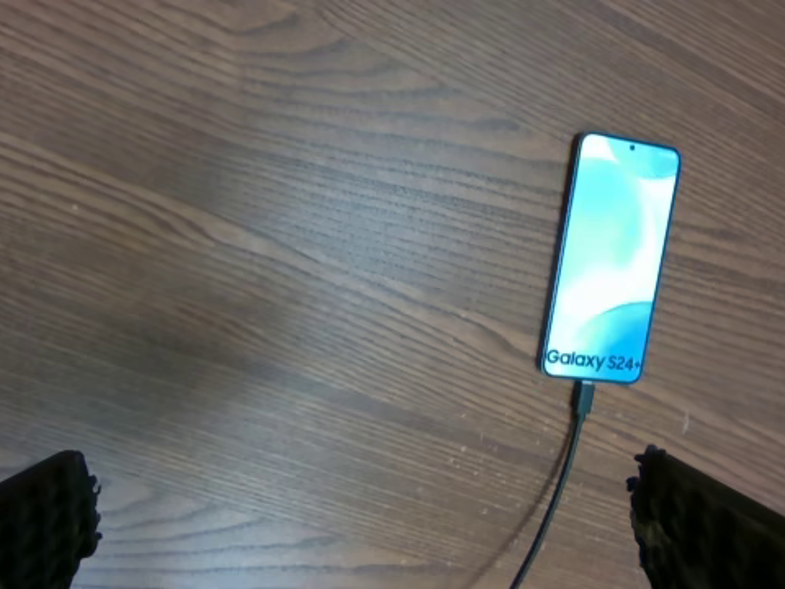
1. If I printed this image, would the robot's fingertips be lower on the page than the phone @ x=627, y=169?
Yes.
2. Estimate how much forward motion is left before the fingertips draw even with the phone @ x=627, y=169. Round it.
27 cm from the fingertips.
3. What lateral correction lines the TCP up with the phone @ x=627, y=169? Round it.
Around 18 cm right.
